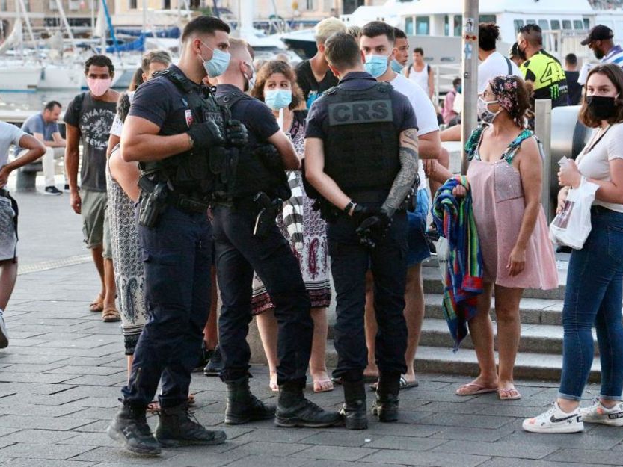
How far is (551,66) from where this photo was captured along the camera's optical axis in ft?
34.1

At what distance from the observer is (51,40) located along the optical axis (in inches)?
2897

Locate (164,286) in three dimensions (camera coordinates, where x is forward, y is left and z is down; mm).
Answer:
(5484, 664, 239)

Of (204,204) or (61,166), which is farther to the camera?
(61,166)

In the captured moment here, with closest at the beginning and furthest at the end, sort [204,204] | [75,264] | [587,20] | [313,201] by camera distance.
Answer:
[204,204]
[313,201]
[75,264]
[587,20]

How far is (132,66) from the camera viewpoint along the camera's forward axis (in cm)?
6799

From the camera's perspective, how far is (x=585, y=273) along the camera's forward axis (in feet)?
18.7

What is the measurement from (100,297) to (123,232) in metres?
3.27

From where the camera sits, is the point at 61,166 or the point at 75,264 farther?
the point at 61,166

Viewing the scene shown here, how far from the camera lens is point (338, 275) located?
6.05 metres

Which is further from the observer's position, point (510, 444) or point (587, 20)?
point (587, 20)

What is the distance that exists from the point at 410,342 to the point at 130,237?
1.70 meters

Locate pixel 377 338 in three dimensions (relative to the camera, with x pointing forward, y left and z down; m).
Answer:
(6.12, -0.33, 0.53)

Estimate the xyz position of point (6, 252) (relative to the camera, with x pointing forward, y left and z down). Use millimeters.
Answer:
(8144, 2042, 125)

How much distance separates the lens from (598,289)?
18.6 ft

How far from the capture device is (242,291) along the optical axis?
6225 millimetres

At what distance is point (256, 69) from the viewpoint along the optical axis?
7.33 metres

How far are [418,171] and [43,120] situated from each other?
13652mm

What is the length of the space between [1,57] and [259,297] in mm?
69410

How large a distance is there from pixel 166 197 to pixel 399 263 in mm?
1256

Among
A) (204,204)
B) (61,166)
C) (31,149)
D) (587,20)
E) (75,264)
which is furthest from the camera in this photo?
(587,20)

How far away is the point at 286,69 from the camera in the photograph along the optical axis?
6.64 metres

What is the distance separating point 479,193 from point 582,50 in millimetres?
26058
